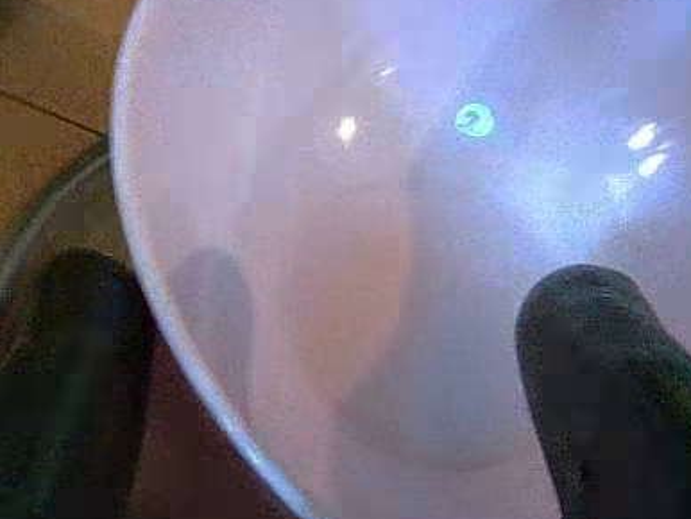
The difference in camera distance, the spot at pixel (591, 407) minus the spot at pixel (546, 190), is -87 millimeters.
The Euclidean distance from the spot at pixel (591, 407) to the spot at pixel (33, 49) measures 183 millimeters.
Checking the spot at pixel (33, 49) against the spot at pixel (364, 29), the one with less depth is the spot at pixel (364, 29).
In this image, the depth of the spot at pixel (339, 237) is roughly 156 millimeters.
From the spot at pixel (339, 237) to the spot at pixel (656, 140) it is 72 millimeters.
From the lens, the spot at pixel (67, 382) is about 68 millimeters away.
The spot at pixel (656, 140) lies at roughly 162 millimeters from the camera.
